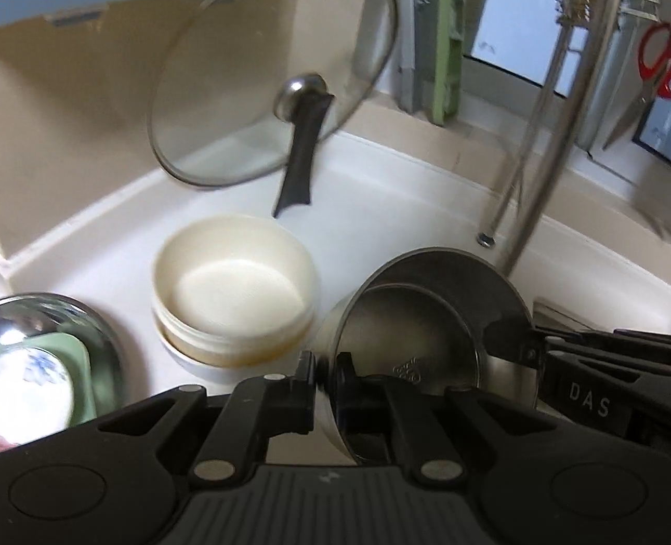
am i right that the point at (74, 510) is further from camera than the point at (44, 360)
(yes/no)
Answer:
no
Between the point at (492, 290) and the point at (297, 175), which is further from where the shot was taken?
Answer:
the point at (297, 175)
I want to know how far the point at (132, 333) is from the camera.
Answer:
roughly 0.308 m
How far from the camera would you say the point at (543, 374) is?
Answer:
roughly 0.139 m
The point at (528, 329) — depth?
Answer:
roughly 0.173 m
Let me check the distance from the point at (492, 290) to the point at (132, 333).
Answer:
roughly 0.289 m
